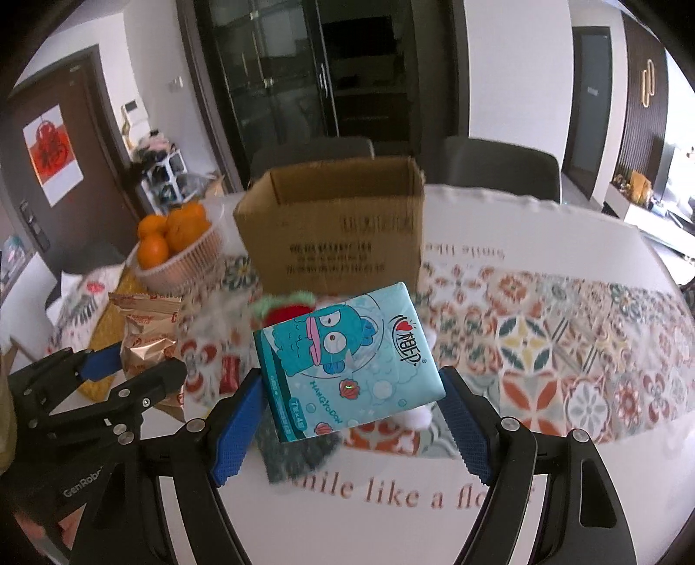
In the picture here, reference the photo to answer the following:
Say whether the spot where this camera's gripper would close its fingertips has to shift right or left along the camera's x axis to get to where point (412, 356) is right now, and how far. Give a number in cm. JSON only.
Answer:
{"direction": "right", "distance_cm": 2.2}

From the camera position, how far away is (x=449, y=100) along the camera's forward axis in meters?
1.143

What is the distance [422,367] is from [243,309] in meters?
0.362

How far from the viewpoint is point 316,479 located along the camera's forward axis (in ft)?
0.753

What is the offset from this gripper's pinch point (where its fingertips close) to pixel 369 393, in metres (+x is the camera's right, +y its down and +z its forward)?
(0.005, -0.001, -0.031)

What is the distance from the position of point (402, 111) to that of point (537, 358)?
10.540ft

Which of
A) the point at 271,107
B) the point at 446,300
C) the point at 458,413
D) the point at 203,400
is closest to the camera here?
the point at 458,413

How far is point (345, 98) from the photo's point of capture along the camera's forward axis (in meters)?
2.534

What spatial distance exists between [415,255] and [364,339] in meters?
0.236

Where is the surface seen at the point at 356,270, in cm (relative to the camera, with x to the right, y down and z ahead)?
(0.6, -3.7, 34.8)

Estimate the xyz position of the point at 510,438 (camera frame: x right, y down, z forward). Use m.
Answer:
(0.049, 0.043, 0.064)

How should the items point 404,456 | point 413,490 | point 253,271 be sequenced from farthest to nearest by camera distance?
point 253,271
point 404,456
point 413,490

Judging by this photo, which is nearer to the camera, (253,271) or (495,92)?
(253,271)

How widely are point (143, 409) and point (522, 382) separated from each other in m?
0.356

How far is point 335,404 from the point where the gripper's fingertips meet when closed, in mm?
32

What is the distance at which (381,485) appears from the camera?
220 millimetres

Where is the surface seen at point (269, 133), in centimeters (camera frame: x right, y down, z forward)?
(-52.2, -106.1, 141.6)

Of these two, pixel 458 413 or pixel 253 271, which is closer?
pixel 458 413

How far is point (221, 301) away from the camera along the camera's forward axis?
0.419 metres

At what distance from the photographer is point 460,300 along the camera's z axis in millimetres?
361

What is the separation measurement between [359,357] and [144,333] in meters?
0.124

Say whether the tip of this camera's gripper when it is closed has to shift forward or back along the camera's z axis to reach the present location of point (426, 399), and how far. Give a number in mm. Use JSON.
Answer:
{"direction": "back", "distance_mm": 34}

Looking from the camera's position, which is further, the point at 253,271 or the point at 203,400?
the point at 253,271

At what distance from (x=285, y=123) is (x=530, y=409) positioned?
1.753m

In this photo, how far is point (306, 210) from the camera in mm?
285

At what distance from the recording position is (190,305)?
0.426 meters

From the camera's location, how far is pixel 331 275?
1.177ft
